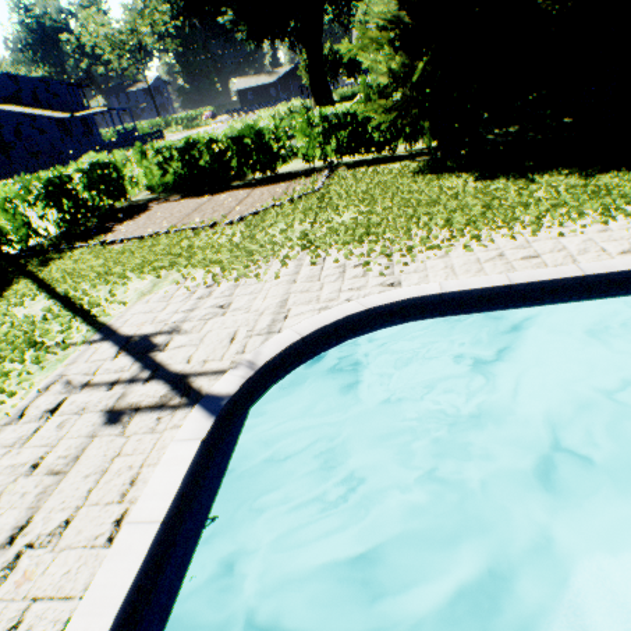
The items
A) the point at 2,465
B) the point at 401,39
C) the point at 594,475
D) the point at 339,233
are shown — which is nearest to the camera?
the point at 2,465

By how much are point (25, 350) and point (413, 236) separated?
6295 mm

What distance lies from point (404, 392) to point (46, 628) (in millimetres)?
4673

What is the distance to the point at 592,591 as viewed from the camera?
480 cm

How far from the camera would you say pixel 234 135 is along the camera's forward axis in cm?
1504

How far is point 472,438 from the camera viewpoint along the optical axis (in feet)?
22.0

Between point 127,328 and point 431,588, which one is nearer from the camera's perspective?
point 431,588

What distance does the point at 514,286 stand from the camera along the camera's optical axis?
17.7 ft

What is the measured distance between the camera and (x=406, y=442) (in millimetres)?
6758

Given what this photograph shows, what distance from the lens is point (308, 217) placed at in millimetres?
10047

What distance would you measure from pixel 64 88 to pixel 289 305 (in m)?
62.4

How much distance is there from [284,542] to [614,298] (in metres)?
5.13

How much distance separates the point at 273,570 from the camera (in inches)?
212

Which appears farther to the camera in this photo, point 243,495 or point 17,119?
point 17,119

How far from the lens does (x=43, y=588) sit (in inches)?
121

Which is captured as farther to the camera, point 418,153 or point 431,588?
point 418,153

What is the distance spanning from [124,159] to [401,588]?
16.1 m

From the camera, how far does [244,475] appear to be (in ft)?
15.9

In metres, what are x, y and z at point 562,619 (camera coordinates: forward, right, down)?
(4.66, 2.65, 3.26)

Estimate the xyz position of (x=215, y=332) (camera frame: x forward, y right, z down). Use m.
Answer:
(5.96, -1.32, 0.22)

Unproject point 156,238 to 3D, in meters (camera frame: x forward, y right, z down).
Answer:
(11.04, -3.85, -1.87)

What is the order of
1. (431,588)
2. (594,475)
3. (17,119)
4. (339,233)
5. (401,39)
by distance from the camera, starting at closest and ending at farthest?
(431,588), (594,475), (339,233), (401,39), (17,119)

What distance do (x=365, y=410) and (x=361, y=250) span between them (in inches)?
109
